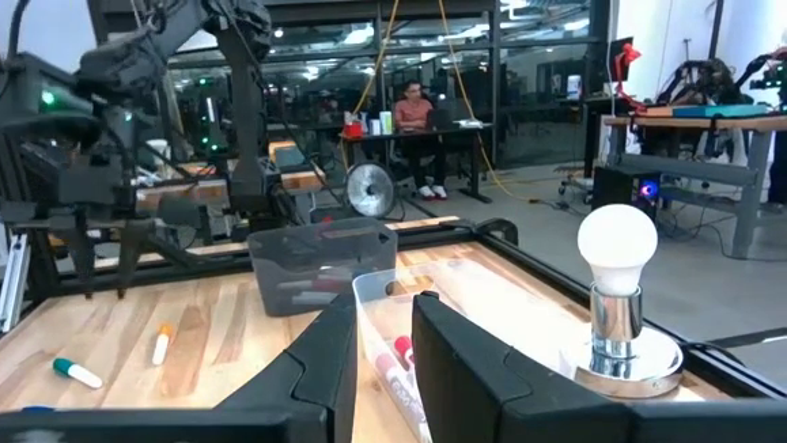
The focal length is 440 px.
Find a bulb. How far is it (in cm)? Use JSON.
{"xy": [616, 230], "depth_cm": 35.8}
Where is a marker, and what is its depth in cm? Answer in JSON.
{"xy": [67, 367], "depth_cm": 46.7}
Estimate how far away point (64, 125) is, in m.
0.42
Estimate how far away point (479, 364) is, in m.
0.07
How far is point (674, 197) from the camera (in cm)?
307.5
